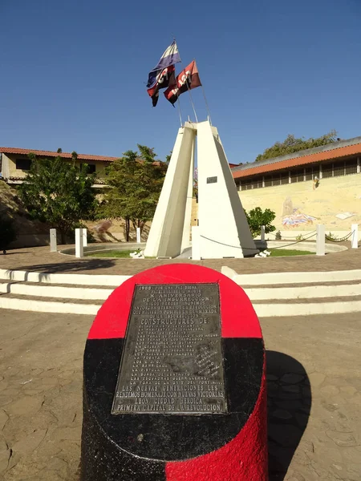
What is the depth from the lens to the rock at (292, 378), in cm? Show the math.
Edge pixels: (281, 377), (304, 379)
True size parallel to the image plane ≈ 23.4 cm
Size in pixels = √((304 - 281)² + (379 - 377)²) = 23 px
Focal length ≈ 340 px
Distance = focal length × true size / size in pixels = 340 × 23.4 / 23 = 345.9 cm
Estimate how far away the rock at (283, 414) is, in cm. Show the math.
Edge pixels: (272, 413), (292, 416)
True size parallel to the image plane ≈ 16.9 cm
Size in pixels = √((292 - 272)² + (416 - 413)²) = 20 px
Distance = focal length × true size / size in pixels = 340 × 16.9 / 20 = 287.3 cm
